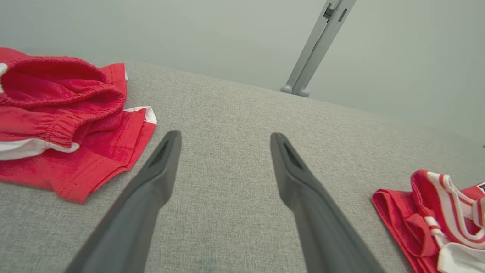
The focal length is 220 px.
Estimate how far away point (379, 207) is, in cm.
23.4
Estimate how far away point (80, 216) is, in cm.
16.4
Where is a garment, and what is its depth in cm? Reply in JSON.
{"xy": [34, 123], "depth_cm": 15.8}
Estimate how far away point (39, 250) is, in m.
0.143
